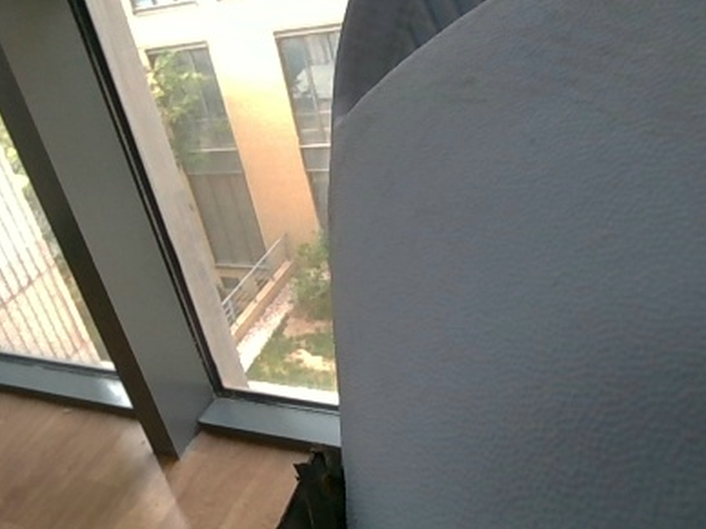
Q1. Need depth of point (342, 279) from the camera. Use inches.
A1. I'd say 3.5 inches.

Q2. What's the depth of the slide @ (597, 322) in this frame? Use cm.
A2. The camera is 6.4 centimeters from the slide @ (597, 322).

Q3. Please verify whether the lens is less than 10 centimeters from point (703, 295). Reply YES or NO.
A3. YES.

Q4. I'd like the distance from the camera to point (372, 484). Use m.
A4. That's 0.077 meters.

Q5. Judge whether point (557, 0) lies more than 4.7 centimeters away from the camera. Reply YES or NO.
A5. YES.

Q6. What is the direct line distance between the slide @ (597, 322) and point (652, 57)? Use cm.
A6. They're about 2.5 centimeters apart.

